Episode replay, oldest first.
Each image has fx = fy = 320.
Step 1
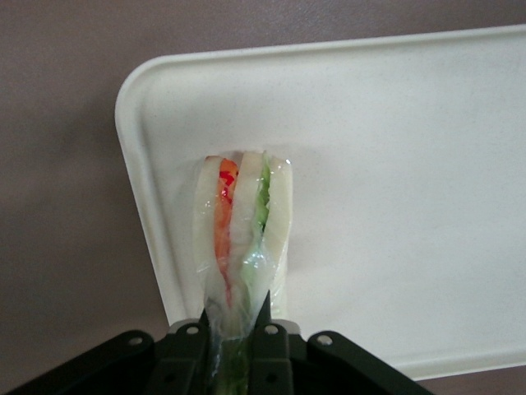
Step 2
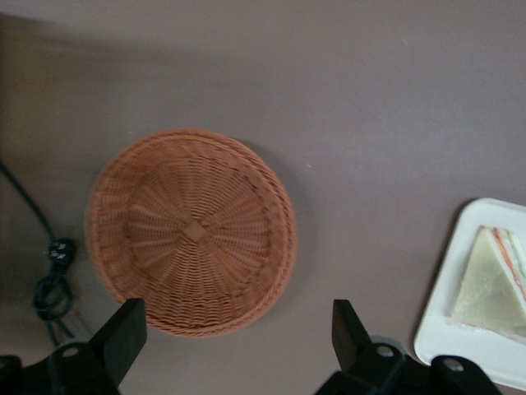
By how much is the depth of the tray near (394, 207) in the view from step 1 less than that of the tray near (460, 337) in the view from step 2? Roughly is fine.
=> 259 mm
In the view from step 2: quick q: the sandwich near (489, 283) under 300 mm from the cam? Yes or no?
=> no
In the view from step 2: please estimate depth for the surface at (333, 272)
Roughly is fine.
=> 480 mm
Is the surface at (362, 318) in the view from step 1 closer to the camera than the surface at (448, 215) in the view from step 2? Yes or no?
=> yes
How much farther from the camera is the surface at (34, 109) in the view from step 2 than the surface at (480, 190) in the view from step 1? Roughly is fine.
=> 257 mm
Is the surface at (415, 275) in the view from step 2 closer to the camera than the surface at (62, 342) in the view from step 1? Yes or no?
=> no
